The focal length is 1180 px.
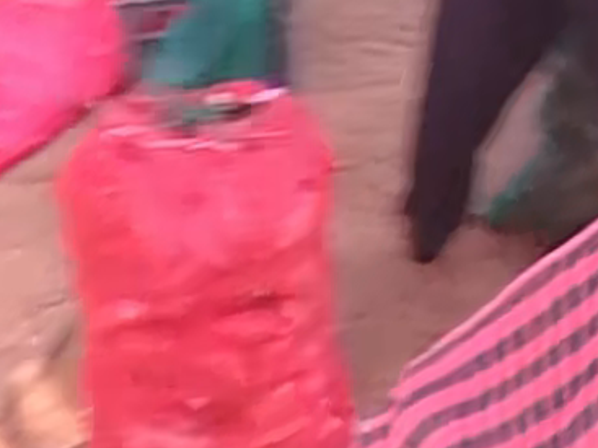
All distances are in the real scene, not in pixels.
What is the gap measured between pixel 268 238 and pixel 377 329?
0.696 metres

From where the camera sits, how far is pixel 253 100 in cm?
154.8

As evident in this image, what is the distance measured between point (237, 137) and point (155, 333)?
26.2 cm

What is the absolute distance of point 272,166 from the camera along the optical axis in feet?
4.728

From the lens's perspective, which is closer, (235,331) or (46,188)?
(235,331)

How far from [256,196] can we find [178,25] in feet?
4.282

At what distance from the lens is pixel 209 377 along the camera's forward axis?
1518 millimetres

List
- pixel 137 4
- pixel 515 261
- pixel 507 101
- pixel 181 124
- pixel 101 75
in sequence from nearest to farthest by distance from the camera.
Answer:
pixel 181 124
pixel 507 101
pixel 515 261
pixel 137 4
pixel 101 75

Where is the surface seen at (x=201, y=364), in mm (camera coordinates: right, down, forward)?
(-122, 176, 1493)

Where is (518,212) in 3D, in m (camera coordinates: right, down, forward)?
(0.426, -0.022, 2.263)

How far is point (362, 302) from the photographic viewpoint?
2.082 metres

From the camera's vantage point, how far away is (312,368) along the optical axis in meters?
1.608

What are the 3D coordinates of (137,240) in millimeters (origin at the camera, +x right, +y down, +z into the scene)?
(-192, 19, 1421)

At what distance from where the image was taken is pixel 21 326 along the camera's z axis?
2.161 meters

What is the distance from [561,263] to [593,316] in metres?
0.029

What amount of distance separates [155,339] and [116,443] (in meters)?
0.249

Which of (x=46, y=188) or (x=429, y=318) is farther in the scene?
(x=46, y=188)

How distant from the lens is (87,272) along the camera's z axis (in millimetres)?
1457

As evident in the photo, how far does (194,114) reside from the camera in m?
1.494

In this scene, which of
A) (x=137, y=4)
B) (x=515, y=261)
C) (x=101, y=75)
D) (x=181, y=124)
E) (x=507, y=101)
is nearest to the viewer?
(x=181, y=124)

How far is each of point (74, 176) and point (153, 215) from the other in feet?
0.364

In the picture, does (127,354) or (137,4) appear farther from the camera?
(137,4)

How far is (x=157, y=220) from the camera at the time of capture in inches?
55.93
